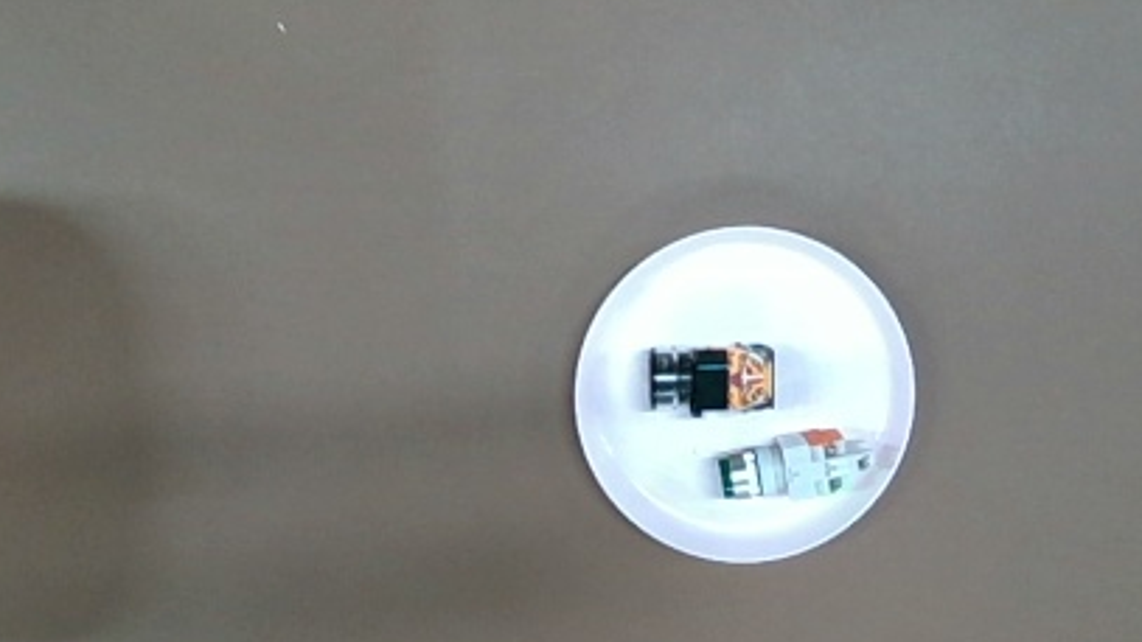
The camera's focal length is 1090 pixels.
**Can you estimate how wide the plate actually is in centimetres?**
18.5 cm.

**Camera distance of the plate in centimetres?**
59.6 cm.

